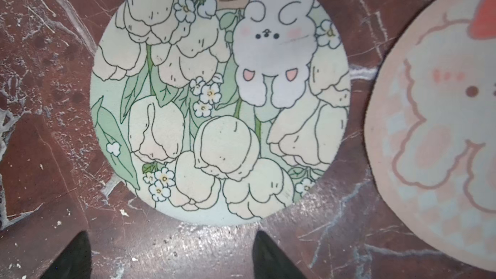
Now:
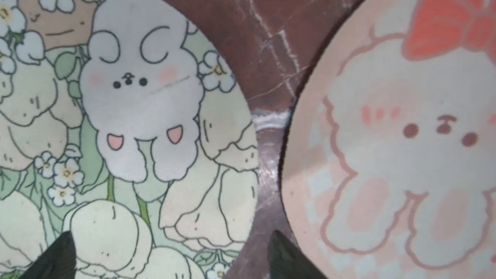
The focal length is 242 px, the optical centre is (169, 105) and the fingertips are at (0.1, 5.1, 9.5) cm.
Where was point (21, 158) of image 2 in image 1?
[182, 79]
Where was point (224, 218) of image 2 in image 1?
[317, 142]
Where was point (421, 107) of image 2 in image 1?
[481, 74]
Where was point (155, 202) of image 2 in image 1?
[267, 123]
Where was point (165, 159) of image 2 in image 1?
[281, 91]
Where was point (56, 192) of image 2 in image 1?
[199, 106]
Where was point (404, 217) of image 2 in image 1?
[463, 162]
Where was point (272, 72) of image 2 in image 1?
[367, 39]
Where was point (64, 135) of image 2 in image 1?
[214, 66]
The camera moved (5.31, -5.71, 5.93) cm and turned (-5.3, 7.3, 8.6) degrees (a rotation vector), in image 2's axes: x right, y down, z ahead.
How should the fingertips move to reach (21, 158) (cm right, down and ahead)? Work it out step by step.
Same point in image 1: (182, 79)
Lens distortion: small
With the camera's turn undone = (182, 79) rotated by (5.3, -7.3, -8.6) degrees = (145, 57)
Shift in x = 145 - 21 = 124 px
Pixels from centre = 145 - 169 = -24 px
Depth = (focal length × move right - pixels from centre × move ahead) / shift = (242 × 5.31 - (-24) × 5.93) / 124 = (1285.02 - (-142.32)) / 124 = 1427.34 / 124 = 11.5 cm
Right of the camera ≈ -7.0 cm
Down from the camera ≈ 2.3 cm
Offset = (right, down, depth) - fingertips = (-7.0, 2.3, 11.5) - (0.1, 5.1, 9.5) = (-7.1, -2.8, 2.0) cm
Between the fingers? no
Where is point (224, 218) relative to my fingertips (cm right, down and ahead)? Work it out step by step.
Same point in image 1: (317, 142)
Lens distortion: small
With the camera's turn undone = (317, 142) rotated by (5.3, -7.3, -8.6) degrees = (279, 99)
Shift in y = 99 - 218 = -119 px
Pixels from centre = 99 - 105 = -6 px
Depth = (focal length × move down - pixels from centre × move ahead) / shift = (242 × (-5.71) - (-6) × 5.93) / (-119) = (-1381.82 - (-35.58)) / (-119) = -1346.24 / (-119) = 11.3 cm
Right of the camera ≈ 2.6 cm
Down from the camera ≈ 4.9 cm
Offset = (right, down, depth) - fingertips = (2.6, 4.9, 11.3) - (0.1, 5.1, 9.5) = (2.5, -0.2, 1.8) cm
Between the fingers? no
